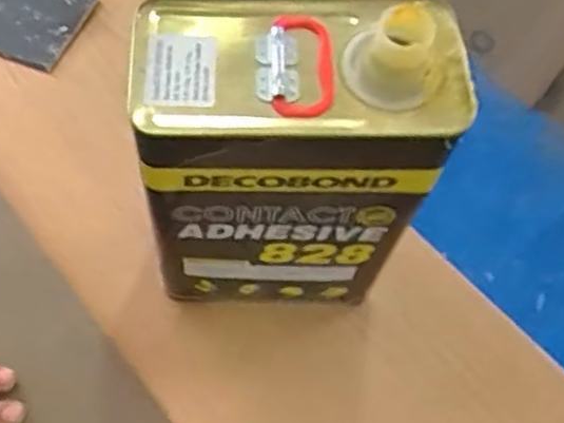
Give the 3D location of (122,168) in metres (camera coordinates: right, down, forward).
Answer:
(-0.132, -0.036, 0.552)

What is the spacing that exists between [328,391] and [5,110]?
0.371 meters

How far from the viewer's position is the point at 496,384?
0.516m

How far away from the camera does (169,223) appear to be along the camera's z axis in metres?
0.401

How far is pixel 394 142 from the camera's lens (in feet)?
1.063

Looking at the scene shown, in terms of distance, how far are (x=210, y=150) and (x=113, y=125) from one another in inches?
9.26

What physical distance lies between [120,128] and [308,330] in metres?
0.232

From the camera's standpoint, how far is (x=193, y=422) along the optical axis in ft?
1.591

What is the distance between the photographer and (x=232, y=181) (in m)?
0.355

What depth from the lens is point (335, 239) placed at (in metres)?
0.423

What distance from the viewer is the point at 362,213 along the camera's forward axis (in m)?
0.395

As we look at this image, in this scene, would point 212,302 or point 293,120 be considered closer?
point 293,120

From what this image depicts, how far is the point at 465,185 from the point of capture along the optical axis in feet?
4.011

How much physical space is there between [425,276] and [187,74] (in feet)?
0.955

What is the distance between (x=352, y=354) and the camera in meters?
0.513

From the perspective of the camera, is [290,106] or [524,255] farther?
[524,255]

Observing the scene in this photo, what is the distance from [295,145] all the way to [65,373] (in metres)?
0.249

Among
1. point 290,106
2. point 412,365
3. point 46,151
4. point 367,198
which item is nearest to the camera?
point 290,106

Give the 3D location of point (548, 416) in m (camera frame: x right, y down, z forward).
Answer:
(0.192, 0.148, 0.508)

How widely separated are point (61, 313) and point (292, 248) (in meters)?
0.193

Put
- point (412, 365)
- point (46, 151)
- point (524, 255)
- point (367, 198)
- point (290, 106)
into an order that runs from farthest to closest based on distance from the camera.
point (524, 255) → point (46, 151) → point (412, 365) → point (367, 198) → point (290, 106)

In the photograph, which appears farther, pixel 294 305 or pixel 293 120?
pixel 294 305

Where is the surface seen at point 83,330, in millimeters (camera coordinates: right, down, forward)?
(-146, 88, 491)
